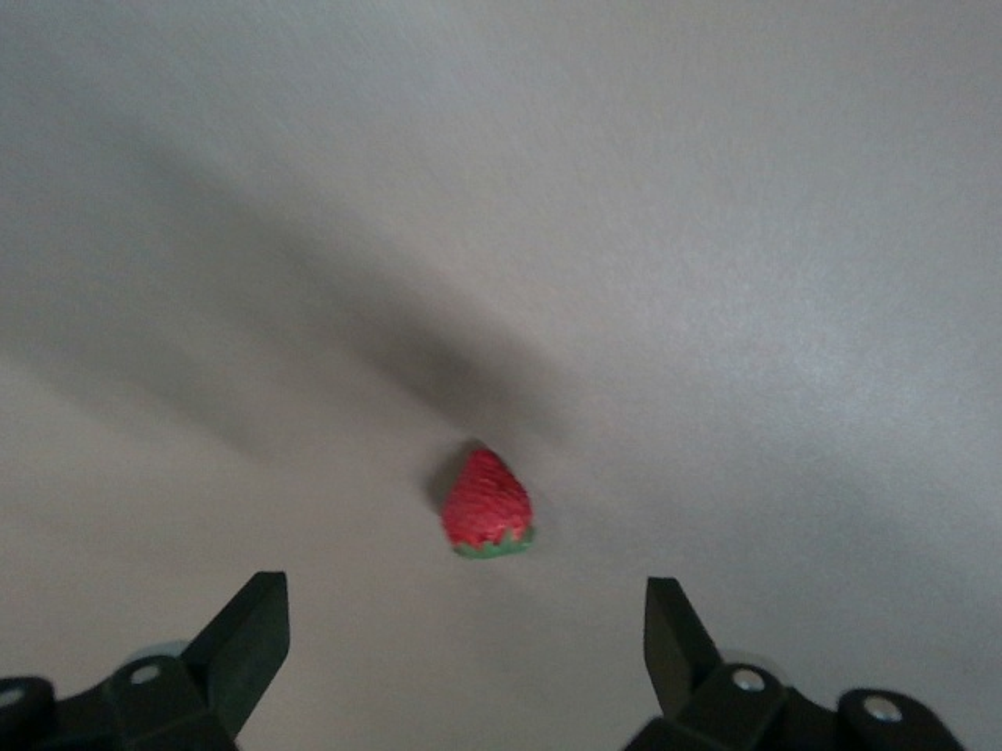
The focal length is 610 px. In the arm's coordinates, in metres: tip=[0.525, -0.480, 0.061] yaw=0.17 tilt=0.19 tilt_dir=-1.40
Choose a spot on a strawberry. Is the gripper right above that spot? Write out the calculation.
Strawberry: pixel (489, 509)
Where the gripper would land: (474, 541)
Offset right in the picture ~ 0.006 m
Offset up in the picture ~ 0.010 m
Picture right, in the arm's axes = (cos(yaw), sin(yaw)) = (cos(0.17), sin(0.17)) = (0.986, 0.169)
Picture up, in the arm's axes = (-sin(yaw), cos(yaw)) = (-0.169, 0.986)
Move = offset right * picture right + offset up * picture up = 0.006 * (0.986, 0.169) + 0.010 * (-0.169, 0.986) = (0.004, 0.011) m
Goal = tip + move = (0.525, -0.480) + (0.004, 0.011) = (0.529, -0.469) m
Distance to move = sqrt(0.004**2 + 0.011**2) = 0.012 m
Lined up (within 0.02 m)? 0.012 < 0.02, so yes
